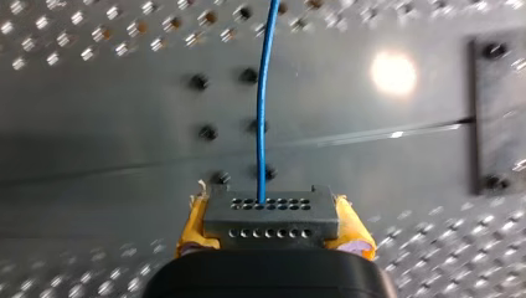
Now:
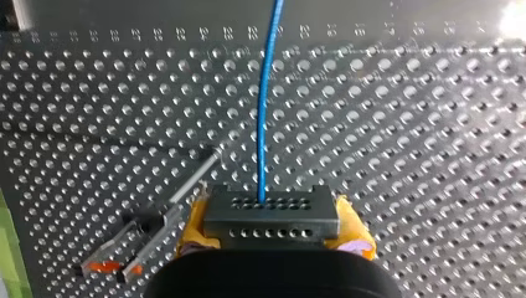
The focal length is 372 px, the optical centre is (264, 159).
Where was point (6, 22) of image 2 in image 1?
out of view
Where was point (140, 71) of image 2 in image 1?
out of view
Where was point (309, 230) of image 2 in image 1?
moved
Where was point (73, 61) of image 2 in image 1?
out of view
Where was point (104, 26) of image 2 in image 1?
out of view
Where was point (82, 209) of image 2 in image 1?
out of view
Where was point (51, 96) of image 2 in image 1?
out of view
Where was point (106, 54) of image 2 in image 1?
out of view
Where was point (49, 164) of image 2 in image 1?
out of view
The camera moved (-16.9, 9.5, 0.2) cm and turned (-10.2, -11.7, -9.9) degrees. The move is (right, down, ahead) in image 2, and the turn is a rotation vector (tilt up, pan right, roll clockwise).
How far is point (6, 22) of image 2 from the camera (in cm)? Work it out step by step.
Match in image 1: out of view, so can't triangulate
Depth ≈ 32.8 cm
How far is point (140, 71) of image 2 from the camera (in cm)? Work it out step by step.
Match in image 1: out of view, so can't triangulate
Depth ≈ 32.3 cm
